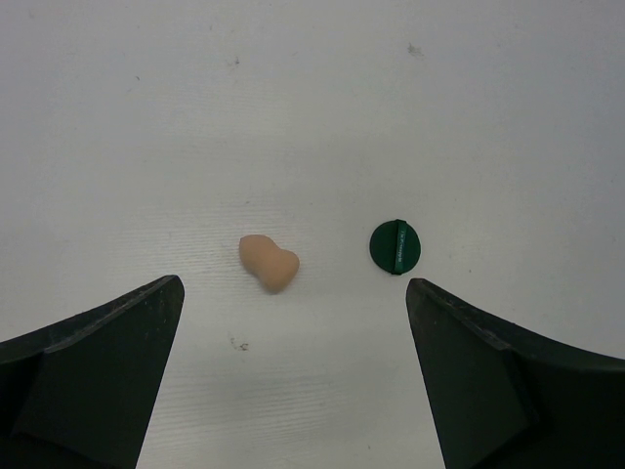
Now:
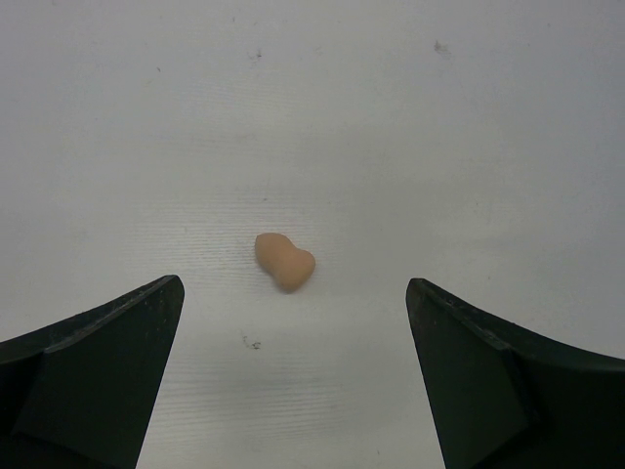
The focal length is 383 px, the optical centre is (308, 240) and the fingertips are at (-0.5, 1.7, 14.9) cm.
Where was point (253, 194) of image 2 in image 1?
[235, 198]
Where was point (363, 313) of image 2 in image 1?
[349, 311]
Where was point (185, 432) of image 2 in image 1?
[175, 436]
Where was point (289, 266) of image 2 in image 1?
[274, 267]
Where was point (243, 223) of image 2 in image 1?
[227, 226]
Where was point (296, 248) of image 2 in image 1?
[280, 249]
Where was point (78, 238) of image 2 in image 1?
[62, 247]
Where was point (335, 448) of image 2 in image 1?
[326, 446]
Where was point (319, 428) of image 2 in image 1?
[310, 426]
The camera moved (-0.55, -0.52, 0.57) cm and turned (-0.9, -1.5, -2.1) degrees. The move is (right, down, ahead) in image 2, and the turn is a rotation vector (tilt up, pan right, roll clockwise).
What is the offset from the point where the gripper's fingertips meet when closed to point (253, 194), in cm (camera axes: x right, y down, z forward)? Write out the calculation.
In image 1: (235, 198)
Lens distortion: small
Without the rotation = (235, 198) rotated by (0.9, 1.5, 2.1) degrees = (247, 190)
Parallax in x = 247 - 253 = -6 px, too small to triangulate
Depth ~ 34.8 cm
Right of the camera = (x - centre x) * depth / focal length = (253 - 308) * 34.8 / 383 = -5.0 cm
Down from the camera = (y - centre y) * depth / focal length = (194 - 240) * 34.8 / 383 = -4.2 cm
Offset = (right, down, depth) - fingertips = (-5.0, -4.2, 34.8) - (-0.5, 1.7, 14.9) = (-4.5, -5.9, 19.9) cm
Would closing now pinch that exact spot? no
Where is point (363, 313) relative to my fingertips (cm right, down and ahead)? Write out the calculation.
In image 1: (349, 311)
Lens distortion: small
Without the rotation = (349, 311) rotated by (0.9, 1.5, 2.1) degrees = (357, 307)
Parallax in x = 357 - 363 = -6 px, too small to triangulate
Depth ~ 34.7 cm
Right of the camera = (x - centre x) * depth / focal length = (363 - 308) * 34.7 / 383 = 5.0 cm
Down from the camera = (y - centre y) * depth / focal length = (313 - 240) * 34.7 / 383 = 6.6 cm
Offset = (right, down, depth) - fingertips = (5.0, 6.6, 34.7) - (-0.5, 1.7, 14.9) = (5.5, 4.9, 19.8) cm
Would closing now pinch that exact spot? no
